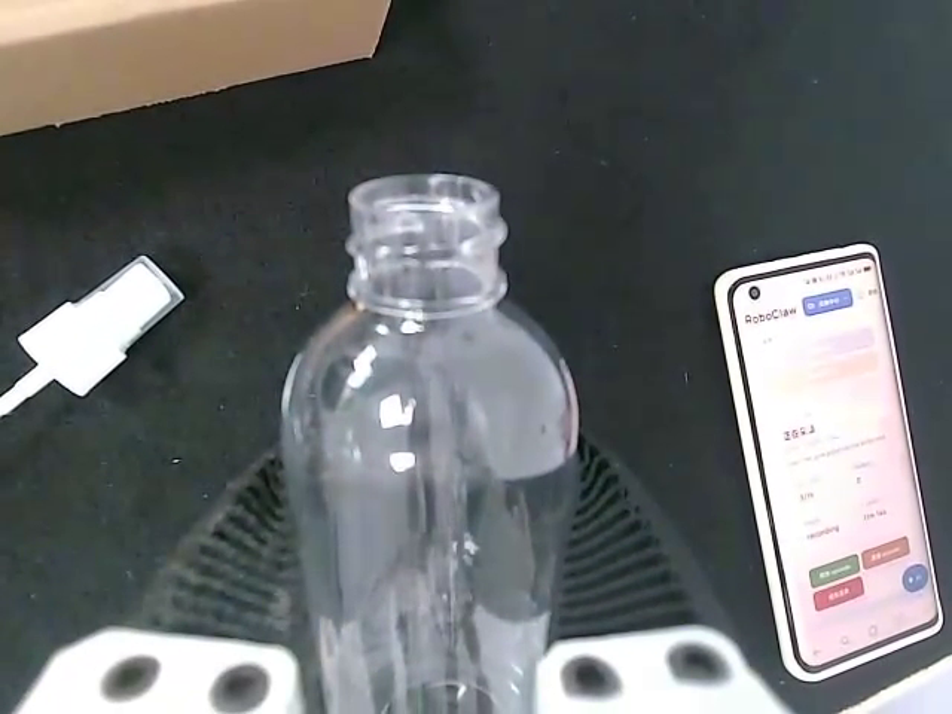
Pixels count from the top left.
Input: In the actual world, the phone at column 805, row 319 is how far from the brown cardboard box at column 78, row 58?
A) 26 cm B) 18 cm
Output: A
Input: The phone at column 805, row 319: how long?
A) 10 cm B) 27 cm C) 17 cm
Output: C
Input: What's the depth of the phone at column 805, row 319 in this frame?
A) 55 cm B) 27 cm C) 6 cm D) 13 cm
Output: B
